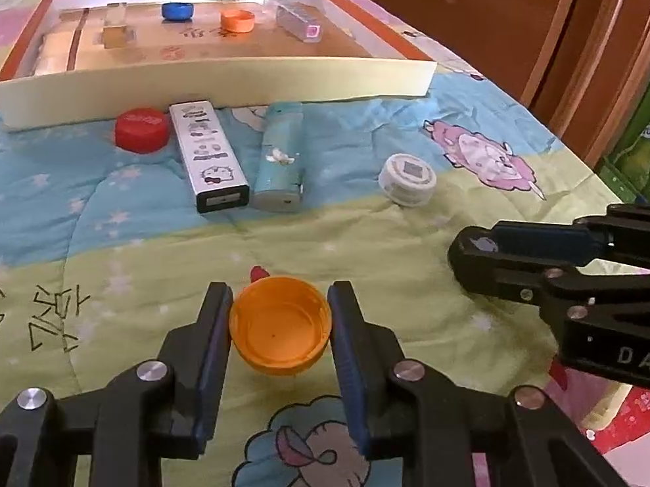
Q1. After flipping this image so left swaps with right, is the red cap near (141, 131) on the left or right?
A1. right

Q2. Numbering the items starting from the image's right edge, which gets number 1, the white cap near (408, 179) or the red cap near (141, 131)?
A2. the white cap

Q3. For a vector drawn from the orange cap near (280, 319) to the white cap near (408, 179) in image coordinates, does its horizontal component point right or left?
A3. right

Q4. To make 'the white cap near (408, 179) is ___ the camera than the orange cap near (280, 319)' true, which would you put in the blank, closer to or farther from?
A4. farther from

